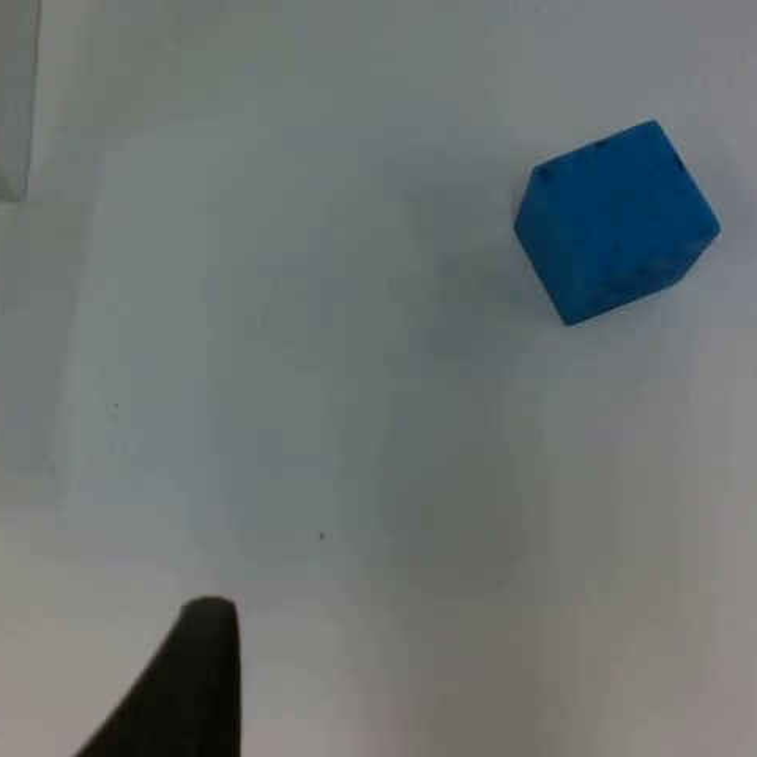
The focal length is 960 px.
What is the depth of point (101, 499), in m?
0.39
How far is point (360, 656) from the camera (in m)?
0.36
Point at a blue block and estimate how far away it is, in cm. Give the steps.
Location: (615, 221)
Opposite edges: (530, 263), (693, 181)
Apparent size = sqrt((693 - 530)^2 + (263 - 181)^2) = 182 px
Actual size ≈ 6.8 cm
Distance from the camera = focal length * actual size / apparent size = 960 * 6.8 / 182 = 35.9 cm
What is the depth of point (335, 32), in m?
0.44
